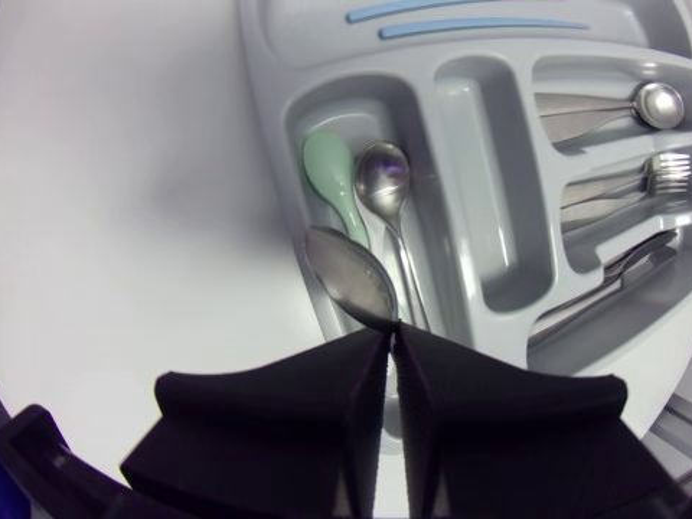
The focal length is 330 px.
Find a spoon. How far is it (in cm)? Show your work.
Position in the image: (349, 273)
Endpoints: (307, 232), (396, 321)
Span in the image = sqrt((396 - 307)^2 + (321 - 232)^2) = 126 px
True span ≈ 3.7 cm
Depth = focal length * true span / span in the image = 330 * 3.7 / 126 = 9.7 cm
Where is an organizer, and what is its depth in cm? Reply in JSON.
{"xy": [430, 88], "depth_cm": 12.8}
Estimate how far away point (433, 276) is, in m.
0.17
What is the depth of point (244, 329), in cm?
16.4
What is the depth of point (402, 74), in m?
0.13
